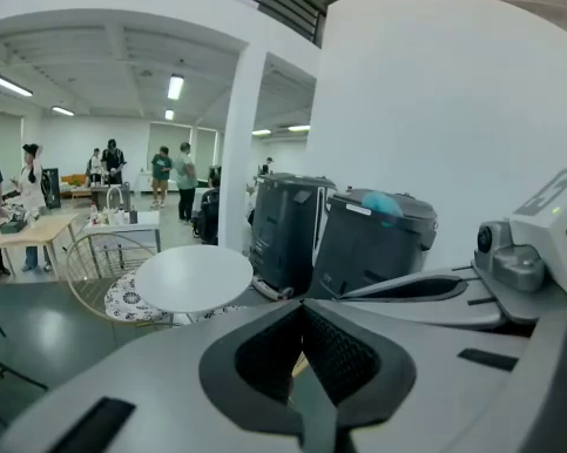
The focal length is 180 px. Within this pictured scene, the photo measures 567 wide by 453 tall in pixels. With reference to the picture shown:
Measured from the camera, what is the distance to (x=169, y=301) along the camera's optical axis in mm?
604

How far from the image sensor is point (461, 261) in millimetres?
889

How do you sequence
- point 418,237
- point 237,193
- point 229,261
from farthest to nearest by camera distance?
point 237,193 > point 229,261 > point 418,237

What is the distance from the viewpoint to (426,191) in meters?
1.04

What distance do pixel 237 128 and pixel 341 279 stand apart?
1.79 meters

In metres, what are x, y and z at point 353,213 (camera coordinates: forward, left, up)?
(0.855, -0.358, 0.066)

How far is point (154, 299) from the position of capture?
1.928 feet

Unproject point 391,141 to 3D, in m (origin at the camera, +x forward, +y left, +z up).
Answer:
(1.176, -0.867, 0.686)

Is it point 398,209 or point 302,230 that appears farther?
point 302,230

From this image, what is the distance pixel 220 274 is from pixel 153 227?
1422 mm

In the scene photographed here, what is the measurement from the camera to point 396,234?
698 mm

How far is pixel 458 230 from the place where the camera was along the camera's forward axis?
895 mm

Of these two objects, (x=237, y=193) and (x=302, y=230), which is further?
(x=237, y=193)

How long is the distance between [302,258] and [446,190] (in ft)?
4.14

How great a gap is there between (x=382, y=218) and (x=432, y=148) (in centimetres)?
84.4

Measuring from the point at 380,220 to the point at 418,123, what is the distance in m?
0.97

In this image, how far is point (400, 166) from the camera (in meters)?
1.16

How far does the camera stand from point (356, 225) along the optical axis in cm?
85.5

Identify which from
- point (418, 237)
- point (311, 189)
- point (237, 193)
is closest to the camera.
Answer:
point (418, 237)

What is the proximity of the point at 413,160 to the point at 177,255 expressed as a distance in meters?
1.70

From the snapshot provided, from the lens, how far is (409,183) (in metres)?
1.13

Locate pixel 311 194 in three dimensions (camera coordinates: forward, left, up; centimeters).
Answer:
(136.3, -22.0, 25.4)

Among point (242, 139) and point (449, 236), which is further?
point (242, 139)
